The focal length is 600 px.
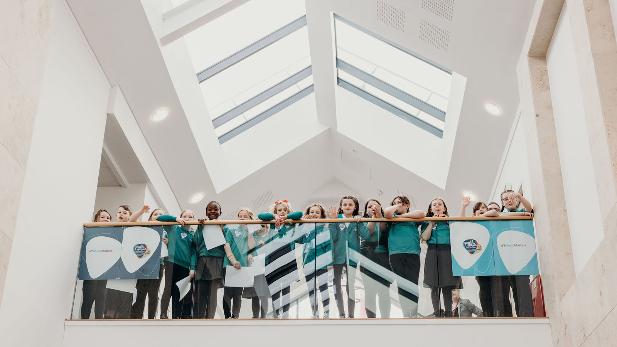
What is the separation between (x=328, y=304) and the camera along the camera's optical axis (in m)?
7.00

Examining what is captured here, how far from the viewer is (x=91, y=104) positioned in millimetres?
8453

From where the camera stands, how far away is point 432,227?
7.17m

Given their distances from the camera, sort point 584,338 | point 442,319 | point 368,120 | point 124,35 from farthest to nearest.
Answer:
point 368,120, point 124,35, point 442,319, point 584,338

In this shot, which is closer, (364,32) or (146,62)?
(146,62)

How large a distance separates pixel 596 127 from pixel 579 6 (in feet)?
4.06

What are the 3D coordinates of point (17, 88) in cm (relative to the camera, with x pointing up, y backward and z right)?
(80, -564, -273)

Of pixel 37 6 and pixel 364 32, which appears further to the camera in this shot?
pixel 364 32

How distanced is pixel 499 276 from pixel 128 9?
583 cm

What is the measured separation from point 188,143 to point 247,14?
2636 mm

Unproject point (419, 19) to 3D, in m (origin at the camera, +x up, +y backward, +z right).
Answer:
(2.27, -8.88, 1.64)

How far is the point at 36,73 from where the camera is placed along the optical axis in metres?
6.05

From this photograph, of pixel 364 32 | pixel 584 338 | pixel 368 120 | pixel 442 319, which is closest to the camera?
pixel 584 338

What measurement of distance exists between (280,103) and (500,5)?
6.86 metres

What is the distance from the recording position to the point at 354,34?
1138 centimetres

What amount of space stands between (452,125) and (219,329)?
6135 mm

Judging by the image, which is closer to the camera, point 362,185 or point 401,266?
point 401,266

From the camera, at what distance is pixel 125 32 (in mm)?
8406

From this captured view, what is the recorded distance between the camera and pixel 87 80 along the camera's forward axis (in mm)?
8336

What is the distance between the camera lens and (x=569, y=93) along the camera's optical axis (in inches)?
263

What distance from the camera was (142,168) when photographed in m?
10.4

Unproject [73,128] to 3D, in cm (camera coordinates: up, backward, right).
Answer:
(59, -785, -307)

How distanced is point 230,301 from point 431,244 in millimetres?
2460
